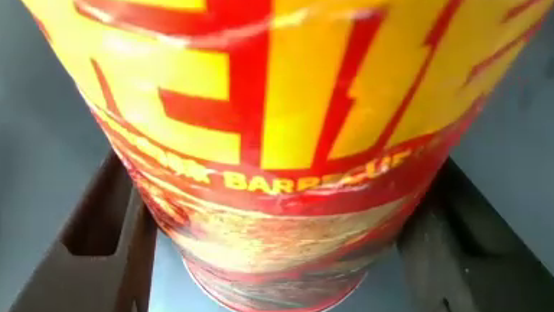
Query: What is the distance between the camera and the surface at (28,94)? In centimetres, please. Number only.
Result: 26.5
Query: How far is the surface at (58,104) from where the picture was taken? In centimetres, please. Number only.
Result: 26.1
Query: Relative to the camera, is the surface at (45,98) nearer than the surface at (388,278)? True or false?
Result: False.
Query: What's the depth to the surface at (522,127)? In centimetres, please. Number only.
Result: 24.2
